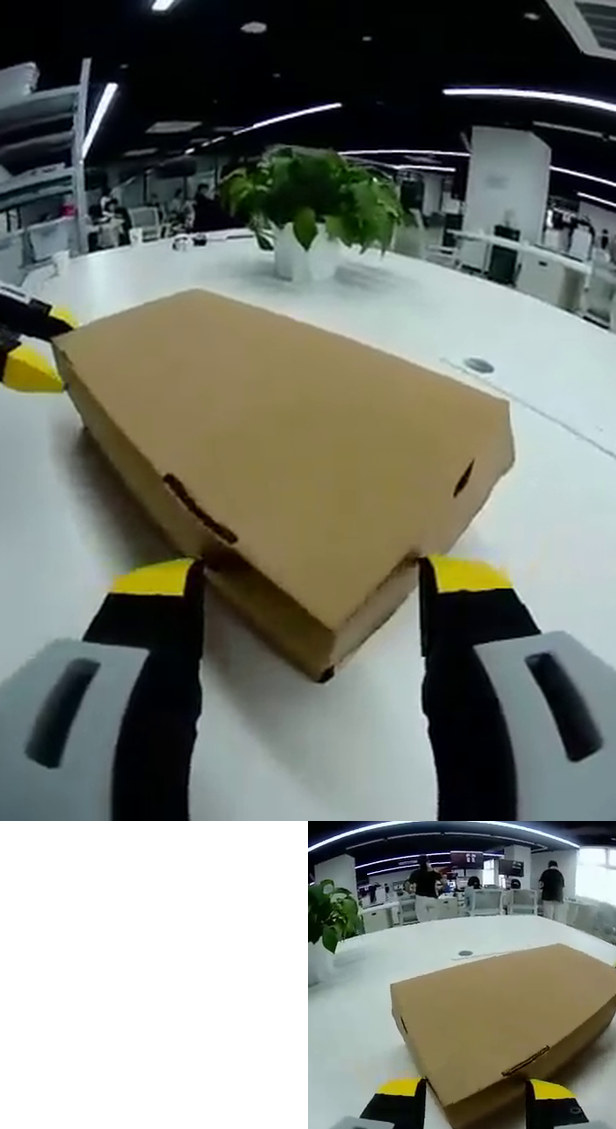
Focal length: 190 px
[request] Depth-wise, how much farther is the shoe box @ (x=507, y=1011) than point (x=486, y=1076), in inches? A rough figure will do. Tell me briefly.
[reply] 2 inches more distance.
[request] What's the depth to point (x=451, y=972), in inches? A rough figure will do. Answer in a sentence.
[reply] The camera is 8 inches from point (x=451, y=972).
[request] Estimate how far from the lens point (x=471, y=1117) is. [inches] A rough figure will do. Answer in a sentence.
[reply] The depth is 4 inches.
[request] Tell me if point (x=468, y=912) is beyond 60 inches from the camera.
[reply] yes
